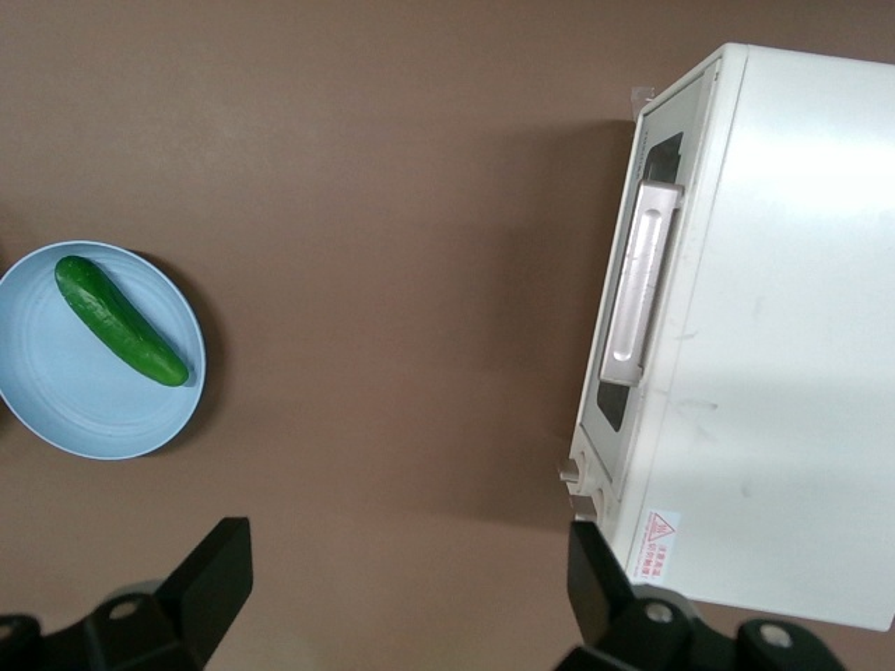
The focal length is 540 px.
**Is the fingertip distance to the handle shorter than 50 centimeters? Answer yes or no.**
yes

